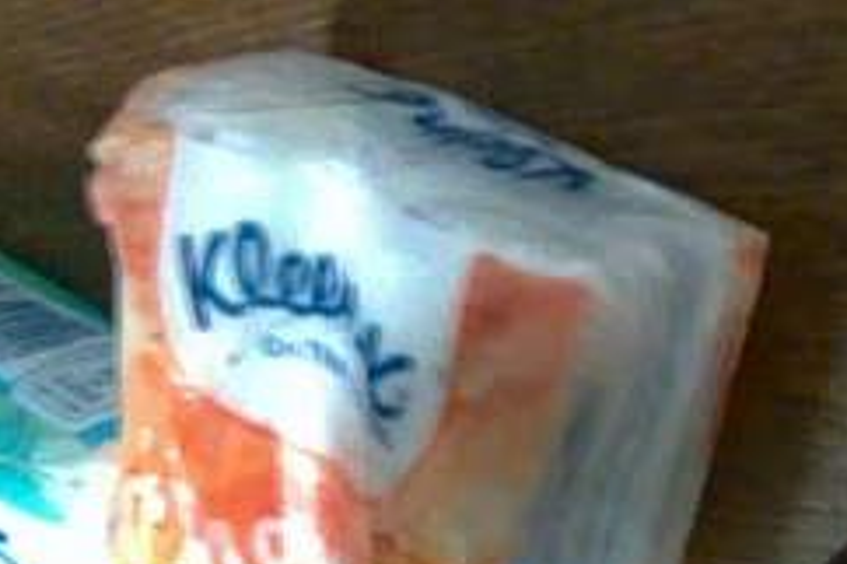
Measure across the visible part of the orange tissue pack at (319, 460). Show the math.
True size ≈ 5.0 cm
Endpoints: (122, 406), (679, 561)
Apparent size = sqrt((679 - 122)^2 + (561 - 406)^2) = 578 px
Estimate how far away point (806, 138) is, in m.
0.086
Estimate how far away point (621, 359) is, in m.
0.076
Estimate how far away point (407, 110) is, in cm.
9.3
